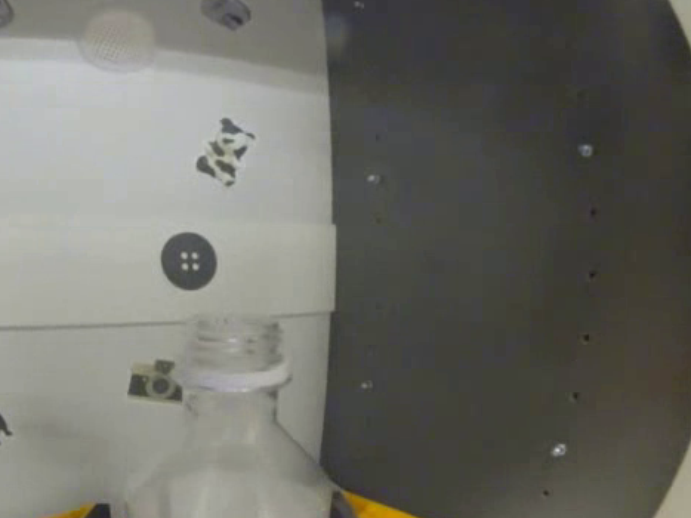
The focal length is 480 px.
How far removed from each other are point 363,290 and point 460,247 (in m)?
0.10

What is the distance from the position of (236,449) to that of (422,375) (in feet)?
0.67

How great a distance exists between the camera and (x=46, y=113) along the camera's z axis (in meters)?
0.24

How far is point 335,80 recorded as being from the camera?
37.3 centimetres

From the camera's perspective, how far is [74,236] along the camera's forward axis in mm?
255

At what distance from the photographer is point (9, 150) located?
229 millimetres

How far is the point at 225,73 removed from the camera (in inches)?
12.77

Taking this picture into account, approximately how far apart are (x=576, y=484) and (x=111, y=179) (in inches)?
13.44

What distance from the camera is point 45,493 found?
23.9cm

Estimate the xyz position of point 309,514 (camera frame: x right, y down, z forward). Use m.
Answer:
(-0.005, 0.080, 0.113)

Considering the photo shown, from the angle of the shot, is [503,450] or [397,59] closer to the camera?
[503,450]

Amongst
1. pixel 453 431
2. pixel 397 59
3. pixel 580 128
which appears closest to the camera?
pixel 580 128

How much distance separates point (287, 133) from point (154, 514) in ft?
1.04

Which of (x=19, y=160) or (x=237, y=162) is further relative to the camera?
(x=237, y=162)

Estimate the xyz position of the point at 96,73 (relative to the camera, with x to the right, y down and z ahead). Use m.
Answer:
(-0.159, -0.147, 0.264)

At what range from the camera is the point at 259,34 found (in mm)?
344

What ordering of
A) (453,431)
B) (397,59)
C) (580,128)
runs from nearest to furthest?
(580,128) → (453,431) → (397,59)

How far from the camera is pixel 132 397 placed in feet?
0.92

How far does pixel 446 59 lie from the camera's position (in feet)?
0.91

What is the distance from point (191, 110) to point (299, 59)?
11.7 cm

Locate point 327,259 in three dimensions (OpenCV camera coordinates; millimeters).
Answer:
(-14, 1, 373)

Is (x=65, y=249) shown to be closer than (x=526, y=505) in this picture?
No

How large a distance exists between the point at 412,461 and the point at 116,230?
0.27 meters
